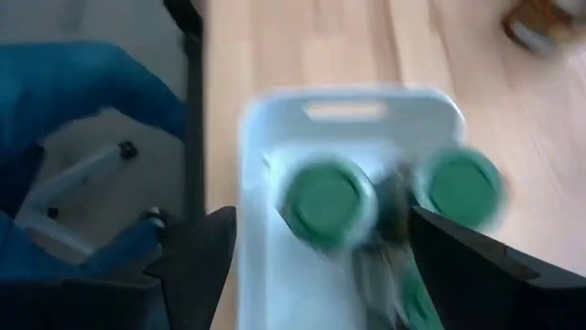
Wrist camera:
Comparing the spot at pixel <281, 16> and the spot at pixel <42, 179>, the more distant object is the spot at pixel <42, 179>.
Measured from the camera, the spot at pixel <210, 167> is 260 mm away.
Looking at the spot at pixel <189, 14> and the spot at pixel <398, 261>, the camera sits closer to the spot at pixel <398, 261>.
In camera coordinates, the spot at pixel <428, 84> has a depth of 272 mm.
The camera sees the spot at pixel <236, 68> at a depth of 281 mm.
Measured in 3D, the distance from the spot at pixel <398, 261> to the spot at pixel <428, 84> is 191 mm.
